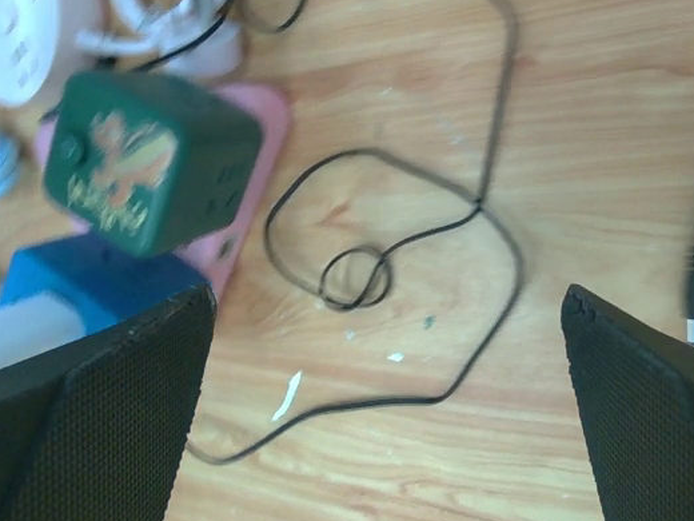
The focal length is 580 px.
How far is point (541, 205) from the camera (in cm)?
22.6
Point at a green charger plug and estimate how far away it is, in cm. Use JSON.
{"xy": [154, 147], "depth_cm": 19.7}
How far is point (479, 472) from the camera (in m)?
0.249
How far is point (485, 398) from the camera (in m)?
0.245
